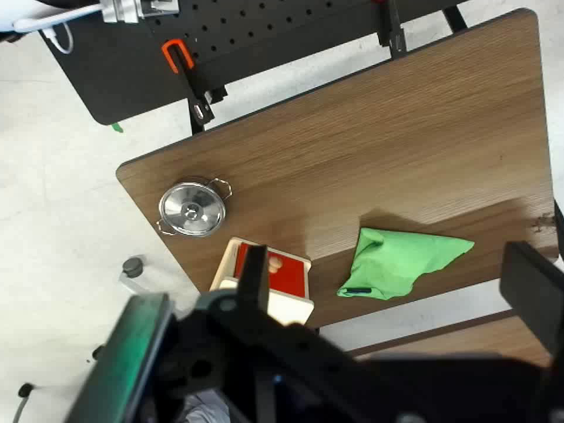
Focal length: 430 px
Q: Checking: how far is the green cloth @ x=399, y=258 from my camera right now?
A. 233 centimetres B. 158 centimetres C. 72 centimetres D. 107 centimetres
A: C
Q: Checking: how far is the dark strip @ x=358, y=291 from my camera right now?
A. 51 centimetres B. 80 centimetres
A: B
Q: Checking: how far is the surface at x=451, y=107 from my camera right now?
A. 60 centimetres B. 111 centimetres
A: A
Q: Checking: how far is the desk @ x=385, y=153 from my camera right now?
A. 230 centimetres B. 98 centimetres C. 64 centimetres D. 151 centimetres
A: C
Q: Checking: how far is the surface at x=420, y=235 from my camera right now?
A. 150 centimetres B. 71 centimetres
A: B
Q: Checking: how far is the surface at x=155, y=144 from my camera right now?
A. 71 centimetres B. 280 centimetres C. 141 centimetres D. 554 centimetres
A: C
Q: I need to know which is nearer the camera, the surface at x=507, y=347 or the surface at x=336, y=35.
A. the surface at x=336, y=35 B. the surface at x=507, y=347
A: A
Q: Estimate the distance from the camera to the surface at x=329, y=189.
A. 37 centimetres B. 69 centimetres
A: B
